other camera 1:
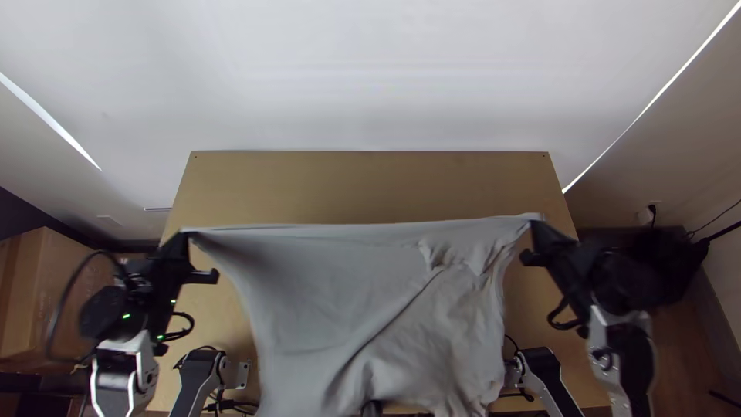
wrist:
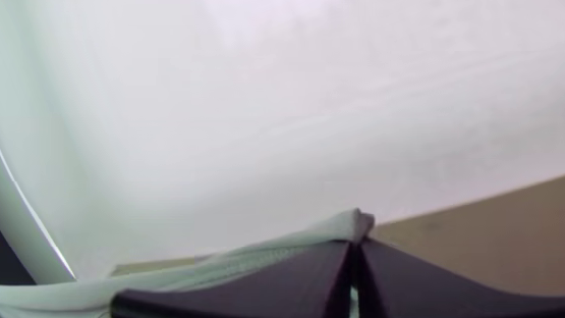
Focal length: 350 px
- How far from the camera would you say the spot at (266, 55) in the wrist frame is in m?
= 0.576
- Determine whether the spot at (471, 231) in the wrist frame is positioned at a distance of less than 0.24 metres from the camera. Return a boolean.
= False
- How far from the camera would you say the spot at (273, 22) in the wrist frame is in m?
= 0.547
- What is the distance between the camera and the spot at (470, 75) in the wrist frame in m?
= 0.491
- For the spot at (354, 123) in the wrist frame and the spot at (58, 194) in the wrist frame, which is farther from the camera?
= spot at (58, 194) in the wrist frame
